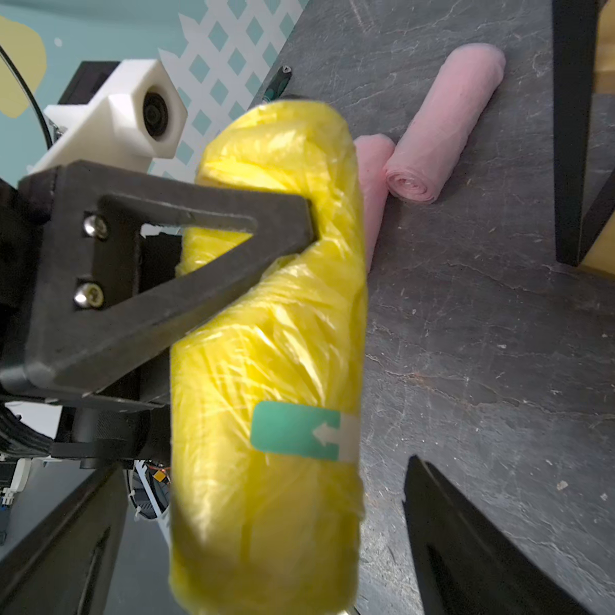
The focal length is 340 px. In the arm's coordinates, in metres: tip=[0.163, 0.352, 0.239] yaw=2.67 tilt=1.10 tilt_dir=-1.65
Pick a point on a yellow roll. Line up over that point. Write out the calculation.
Yellow roll: at (265, 511)
Spot straight below the gripper: (261, 493)
Error right in the picture ≈ 0.014 m
Error up in the picture ≈ -0.004 m
Picture right, in the arm's axes = (cos(yaw), sin(yaw)) = (cos(2.67), sin(2.67)) = (-0.891, 0.454)
Picture up, in the arm's axes = (-sin(yaw), cos(yaw)) = (-0.454, -0.891)
Move = error right * picture right + error up * picture up = 0.014 * (-0.891, 0.454) + (-0.004) * (-0.454, -0.891) = (-0.011, 0.010) m
Goal = tip + move = (0.163, 0.352) + (-0.011, 0.010) = (0.152, 0.362) m
Distance to move = sqrt((-0.011)^2 + 0.010^2) = 0.015 m
Already lined up (within 0.02 m)? 0.015 < 0.02, so yes
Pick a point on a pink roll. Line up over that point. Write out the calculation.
Pink roll: at (418, 167)
Spot straight below the gripper: (261, 493)
Error right in the picture ≈ 0.046 m
Error up in the picture ≈ 0.246 m
Picture right, in the arm's axes = (cos(yaw), sin(yaw)) = (cos(2.67), sin(2.67)) = (-0.891, 0.454)
Picture up, in the arm's axes = (-sin(yaw), cos(yaw)) = (-0.454, -0.891)
Move = error right * picture right + error up * picture up = 0.046 * (-0.891, 0.454) + 0.246 * (-0.454, -0.891) = (-0.153, -0.198) m
Goal = tip + move = (0.163, 0.352) + (-0.153, -0.198) = (0.010, 0.154) m
Distance to move = sqrt((-0.153)^2 + (-0.198)^2) = 0.250 m
Already lined up (within 0.02 m)? 0.250 >= 0.02, so no
